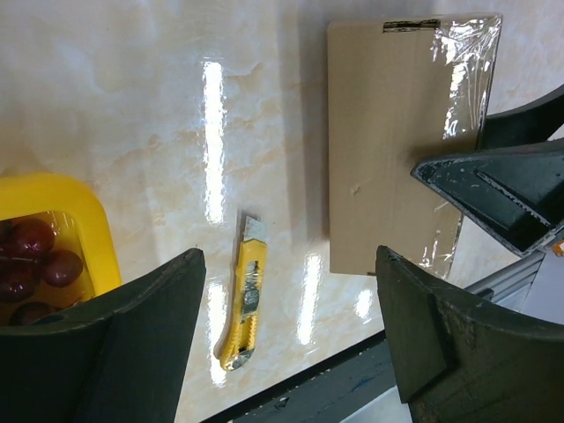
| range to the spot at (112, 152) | 19 centimeters. |
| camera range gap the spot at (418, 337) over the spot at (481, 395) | 3 centimeters. |
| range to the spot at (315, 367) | 40 centimeters. |
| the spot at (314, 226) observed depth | 30 centimeters. |
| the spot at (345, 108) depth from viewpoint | 23 centimeters. |
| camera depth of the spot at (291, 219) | 29 centimeters. |
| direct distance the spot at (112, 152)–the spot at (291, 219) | 14 centimeters. |
